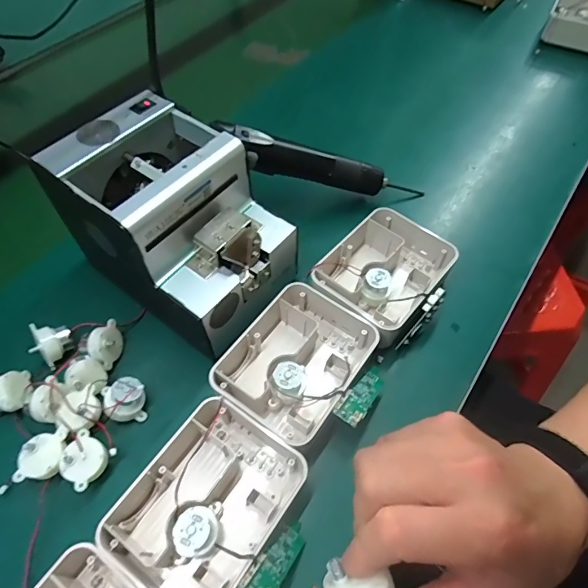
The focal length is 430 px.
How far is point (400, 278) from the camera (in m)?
0.412
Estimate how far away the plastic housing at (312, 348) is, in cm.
38.3
